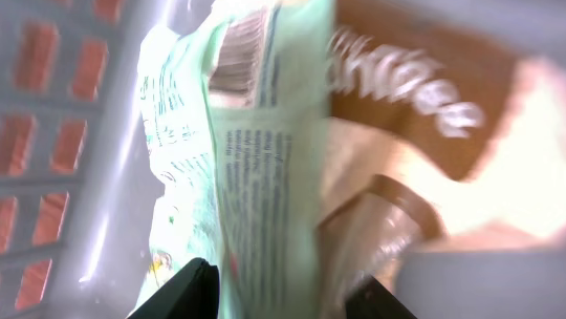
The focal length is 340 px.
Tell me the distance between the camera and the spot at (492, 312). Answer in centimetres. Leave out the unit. 12.6
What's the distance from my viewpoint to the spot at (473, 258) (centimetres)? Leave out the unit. 12.7
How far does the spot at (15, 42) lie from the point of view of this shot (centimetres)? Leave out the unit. 11.6
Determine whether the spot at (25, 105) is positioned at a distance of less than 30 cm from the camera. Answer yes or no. yes
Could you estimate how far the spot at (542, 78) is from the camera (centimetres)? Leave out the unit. 11.6
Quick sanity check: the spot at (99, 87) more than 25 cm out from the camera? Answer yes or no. no
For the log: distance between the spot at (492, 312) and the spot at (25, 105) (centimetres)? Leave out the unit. 19.3
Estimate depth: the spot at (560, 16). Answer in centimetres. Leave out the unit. 11.4
